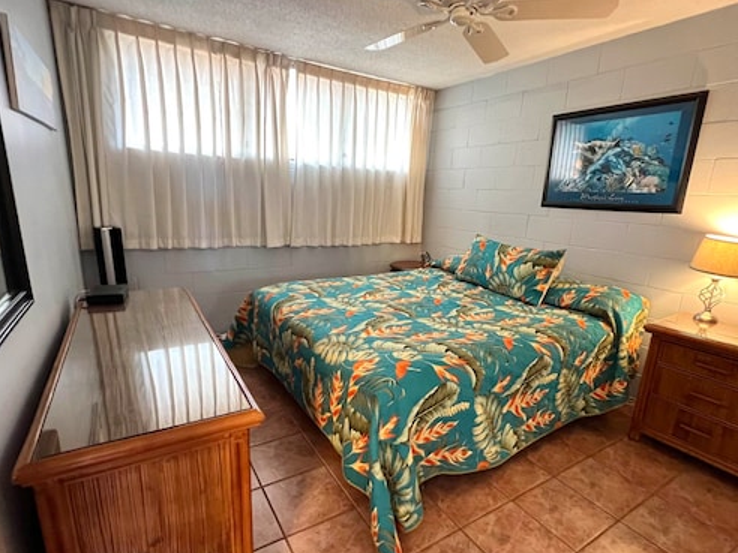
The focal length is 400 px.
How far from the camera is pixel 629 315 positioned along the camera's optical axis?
2306mm

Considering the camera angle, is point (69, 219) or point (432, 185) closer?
point (69, 219)

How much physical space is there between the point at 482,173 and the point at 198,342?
9.63 ft

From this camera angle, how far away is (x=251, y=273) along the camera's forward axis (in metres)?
3.44

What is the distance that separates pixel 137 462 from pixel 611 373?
7.83 ft

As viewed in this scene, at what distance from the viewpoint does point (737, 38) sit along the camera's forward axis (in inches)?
83.2

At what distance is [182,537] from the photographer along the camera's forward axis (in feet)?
3.31

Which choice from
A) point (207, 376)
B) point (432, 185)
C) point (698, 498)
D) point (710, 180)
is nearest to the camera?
point (207, 376)

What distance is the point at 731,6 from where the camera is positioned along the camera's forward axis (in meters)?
2.13

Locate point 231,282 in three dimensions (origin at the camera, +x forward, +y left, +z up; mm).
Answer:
(3375, 1155, -64)

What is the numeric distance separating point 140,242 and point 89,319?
1.39 m

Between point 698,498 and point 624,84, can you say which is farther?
point 624,84

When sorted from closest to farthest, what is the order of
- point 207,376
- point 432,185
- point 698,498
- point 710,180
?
1. point 207,376
2. point 698,498
3. point 710,180
4. point 432,185

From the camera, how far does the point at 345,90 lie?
11.7 ft

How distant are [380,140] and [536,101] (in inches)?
54.5

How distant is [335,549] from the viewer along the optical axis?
1.47 m

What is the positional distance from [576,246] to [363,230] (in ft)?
6.18

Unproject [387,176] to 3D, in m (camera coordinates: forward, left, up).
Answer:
(3.94, -0.19, 0.97)

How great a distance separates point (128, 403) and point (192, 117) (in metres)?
2.53

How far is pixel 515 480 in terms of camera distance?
186cm

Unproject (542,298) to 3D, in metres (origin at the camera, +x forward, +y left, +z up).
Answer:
(2.57, -1.14, -0.16)

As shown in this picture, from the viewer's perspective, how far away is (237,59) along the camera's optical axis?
121 inches
